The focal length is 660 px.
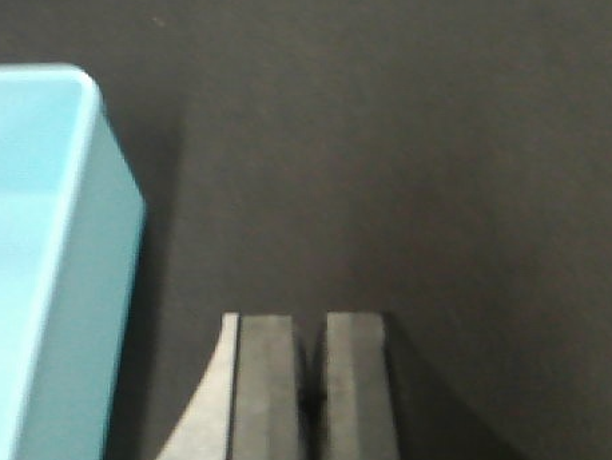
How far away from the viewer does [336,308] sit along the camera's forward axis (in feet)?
1.053

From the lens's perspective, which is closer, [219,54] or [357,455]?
[357,455]

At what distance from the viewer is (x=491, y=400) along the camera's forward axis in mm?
299

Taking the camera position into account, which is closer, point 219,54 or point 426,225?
point 426,225

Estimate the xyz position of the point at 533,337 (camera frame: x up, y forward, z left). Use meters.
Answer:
(-0.048, 0.306, -0.103)

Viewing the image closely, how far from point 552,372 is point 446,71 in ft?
0.548

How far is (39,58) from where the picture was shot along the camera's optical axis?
1.302ft

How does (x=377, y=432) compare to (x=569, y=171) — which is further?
(x=569, y=171)

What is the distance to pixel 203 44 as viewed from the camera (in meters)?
0.388

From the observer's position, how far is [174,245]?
1.116 ft

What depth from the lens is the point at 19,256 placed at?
342mm

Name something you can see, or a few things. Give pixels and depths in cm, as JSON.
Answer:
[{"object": "belt", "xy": [453, 107], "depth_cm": 35.6}]

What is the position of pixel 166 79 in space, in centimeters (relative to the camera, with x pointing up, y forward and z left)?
(8.7, 38.0, 8.1)

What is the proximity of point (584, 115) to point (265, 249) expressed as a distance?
18.0 centimetres

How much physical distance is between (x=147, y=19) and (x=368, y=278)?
0.212 metres

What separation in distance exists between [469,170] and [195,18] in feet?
0.619

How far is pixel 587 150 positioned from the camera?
13.31 inches

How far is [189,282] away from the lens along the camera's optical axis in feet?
1.088
